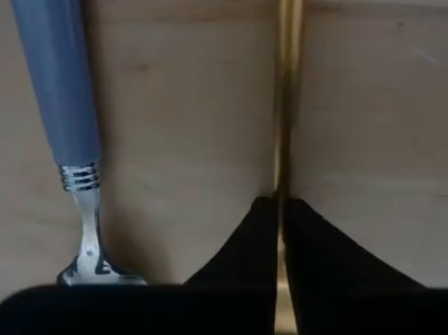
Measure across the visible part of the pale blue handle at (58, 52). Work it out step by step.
Actual size ≈ 1.3 cm
Edges: (27, 61), (84, 46)
Size in pixels = √((84 - 27)² + (61 - 46)²) = 59 px
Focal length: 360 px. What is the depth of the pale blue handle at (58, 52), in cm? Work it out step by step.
Distance = focal length · actual size / size in pixels = 360 · 1.3 / 59 = 7.9 cm
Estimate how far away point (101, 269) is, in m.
0.110
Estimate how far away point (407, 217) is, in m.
0.104
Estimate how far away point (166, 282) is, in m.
0.118
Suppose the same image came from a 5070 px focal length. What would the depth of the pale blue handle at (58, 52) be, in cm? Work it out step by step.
Distance = focal length · actual size / size in pixels = 5070 · 1.3 / 59 = 111.7 cm
